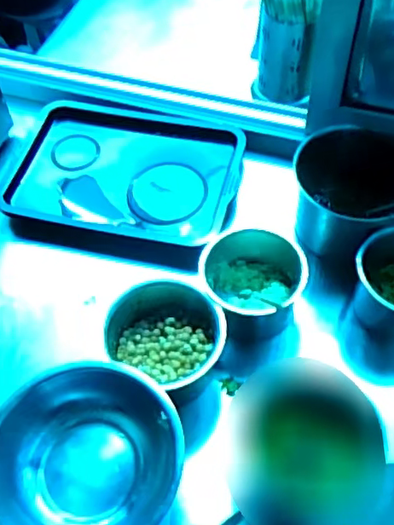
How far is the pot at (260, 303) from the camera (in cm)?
69.8
